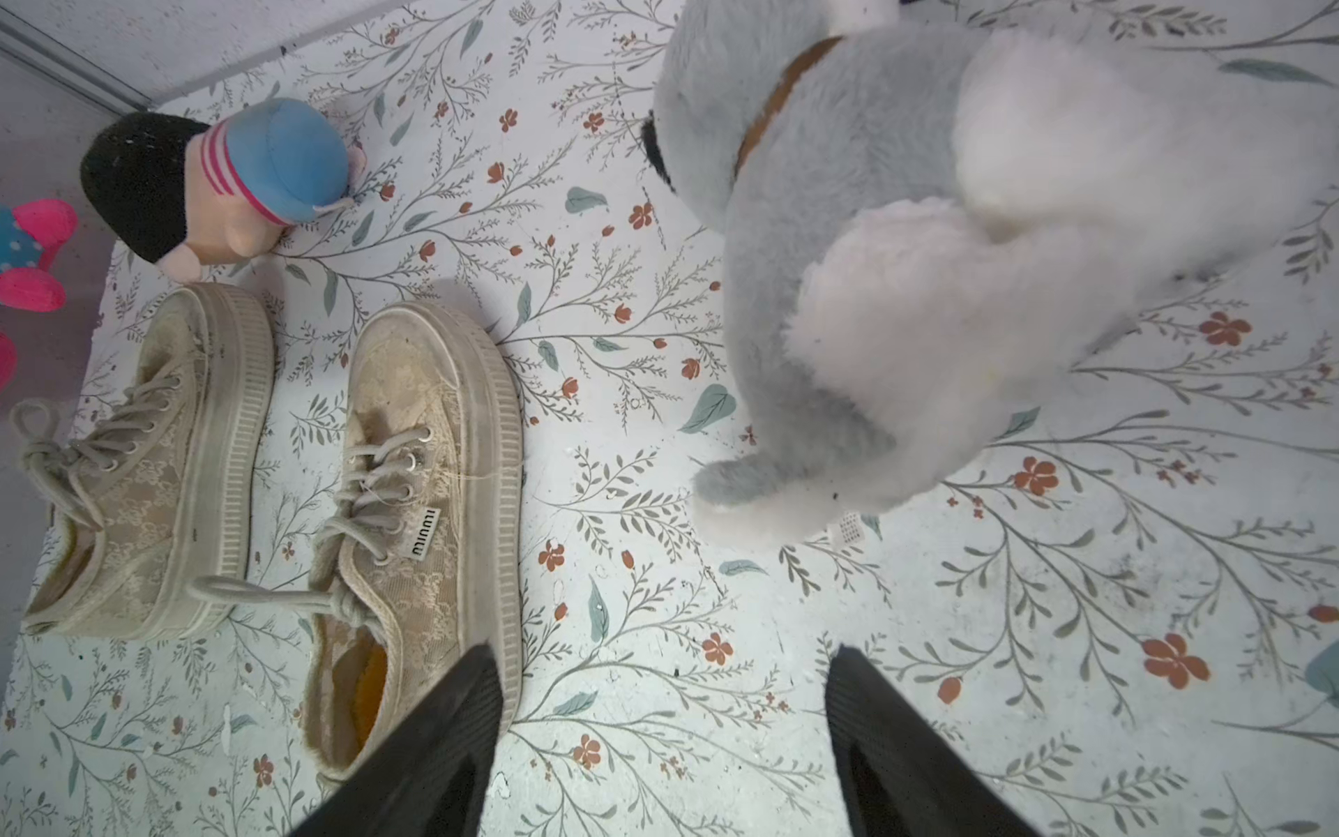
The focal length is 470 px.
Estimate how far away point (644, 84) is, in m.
0.314
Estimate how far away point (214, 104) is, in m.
0.492
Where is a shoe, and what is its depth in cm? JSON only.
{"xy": [146, 486], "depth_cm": 31.4}
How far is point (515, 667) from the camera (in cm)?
26.2
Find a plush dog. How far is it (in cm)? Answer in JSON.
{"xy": [955, 190], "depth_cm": 13.8}
